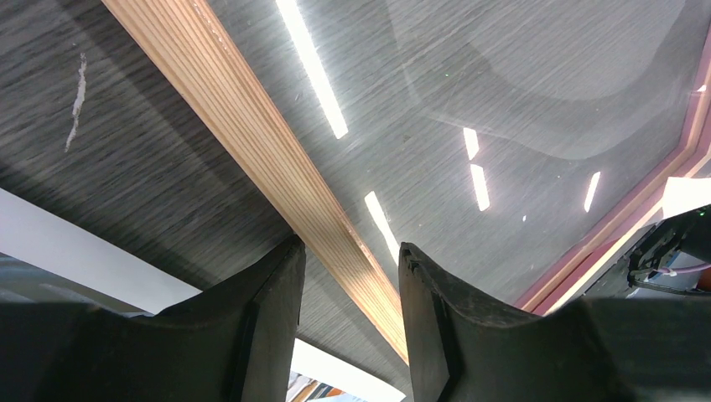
How far across, left or right, is the white scratch at pixel [82, 56] from the jaws? (in m) Tell me briefly.
0.066 meters left, more or less.
The white scratch at pixel [82, 56] is how far from the camera? (in m) Tell me briefly.
Somewhere near 0.091 meters.
